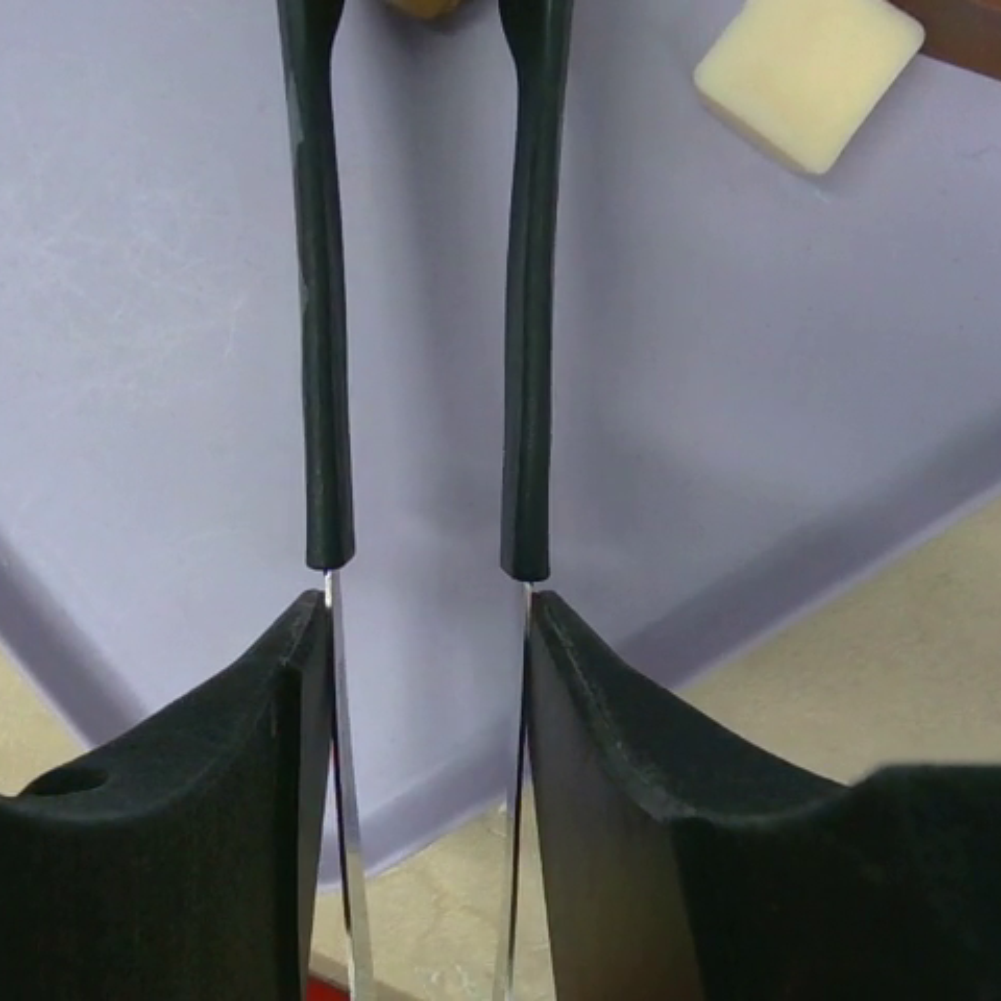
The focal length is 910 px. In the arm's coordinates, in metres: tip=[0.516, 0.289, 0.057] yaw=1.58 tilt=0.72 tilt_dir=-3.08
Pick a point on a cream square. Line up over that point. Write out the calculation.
Cream square: at (806, 76)
Spot straight below the gripper: (441, 561)
Gap right in the image: about 0.061 m
Gap up in the image: about 0.085 m
Image right, in the arm's axes = (cos(yaw), sin(yaw)) = (cos(1.58), sin(1.58)) = (-0.009, 1.000)
Image up, in the arm's axes = (-sin(yaw), cos(yaw)) = (-1.000, -0.009)
Move = gap right * image right + gap up * image up = 0.061 * (-0.009, 1.000) + 0.085 * (-1.000, -0.009) = (-0.086, 0.060) m
New position = tip + move = (0.516, 0.289) + (-0.086, 0.060) = (0.430, 0.349) m
Length of the move = sqrt((-0.086)^2 + 0.060^2) = 0.105 m
Lined up before the move (within 0.02 m)? 0.105 >= 0.02, so no
